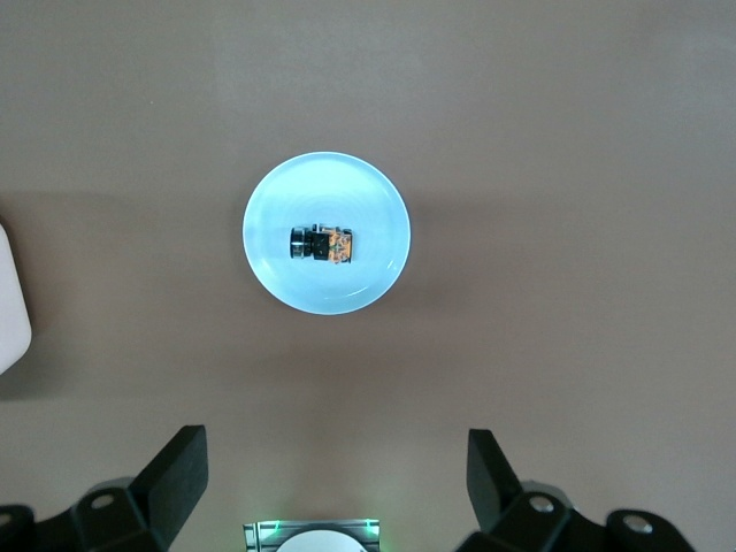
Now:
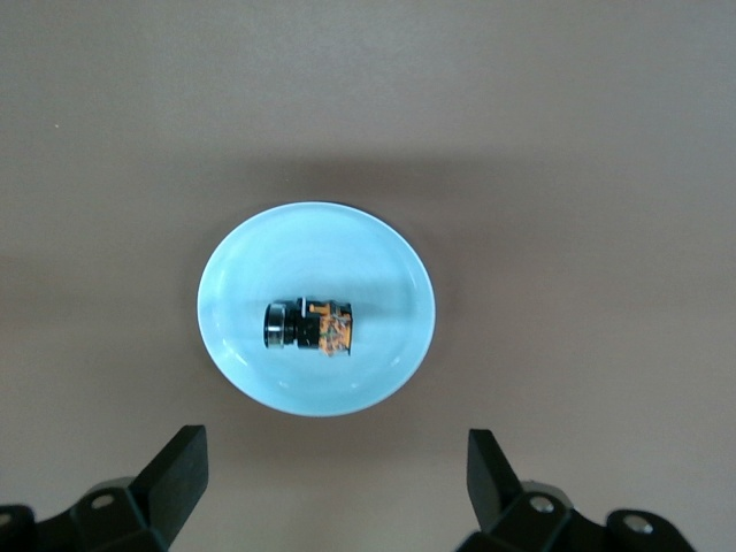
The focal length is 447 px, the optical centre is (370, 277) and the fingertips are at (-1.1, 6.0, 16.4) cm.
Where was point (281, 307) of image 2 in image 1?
[301, 230]
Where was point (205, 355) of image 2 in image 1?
[247, 268]
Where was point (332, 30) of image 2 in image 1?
[337, 36]
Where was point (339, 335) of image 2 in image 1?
[343, 248]
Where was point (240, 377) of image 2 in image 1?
[272, 284]
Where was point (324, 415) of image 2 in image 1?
[332, 314]
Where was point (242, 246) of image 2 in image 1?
[274, 186]
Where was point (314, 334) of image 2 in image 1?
[325, 246]
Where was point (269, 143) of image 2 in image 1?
[295, 113]
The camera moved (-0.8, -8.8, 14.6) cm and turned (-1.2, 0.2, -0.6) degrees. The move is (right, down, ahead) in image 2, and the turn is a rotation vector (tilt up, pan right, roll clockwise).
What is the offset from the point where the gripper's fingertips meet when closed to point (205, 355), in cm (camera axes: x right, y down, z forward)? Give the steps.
In image 1: (247, 268)
Lens distortion: small
Without the rotation = (247, 268) rotated by (1.2, -0.2, 0.6) degrees = (245, 257)
Disparity in y = 257 − 355 = -98 px
Pixels from centre = 257 − 277 = -20 px
Depth = (focal length × move down − pixels from centre × move ahead) / disparity = (447 × (-8.8) − (-20) × 14.6) / (-98) = (-3933.6 − (-292)) / (-98) = -3641.6 / (-98) = 37.2 cm
Right of the camera = (x − centre x) × depth / focal length = (205 − 370) × 37.2 / 447 = -13.7 cm
Down from the camera = (y − centre y) × depth / focal length = (355 − 277) × 37.2 / 447 = 6.5 cm
Offset = (right, down, depth) − fingertips = (-13.7, 6.5, 37.2) − (-1.1, 6.0, 16.4) = (-12.6, 0.5, 20.8) cm
Between the fingers? no
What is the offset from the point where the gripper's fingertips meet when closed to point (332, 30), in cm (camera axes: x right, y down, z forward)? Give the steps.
In image 1: (337, 36)
Lens distortion: small
Without the rotation = (337, 36) rotated by (1.2, -0.2, 0.6) degrees = (338, 23)
Disparity in y = 23 − 30 = -7 px, too small to triangulate
Estimated depth ≈ 29.5 cm
Right of the camera ≈ -2.5 cm
Down from the camera ≈ -16.5 cm
Offset = (right, down, depth) − fingertips = (-2.5, -16.5, 29.5) − (-1.1, 6.0, 16.4) = (-1.4, -22.5, 13.1) cm
Between the fingers? no
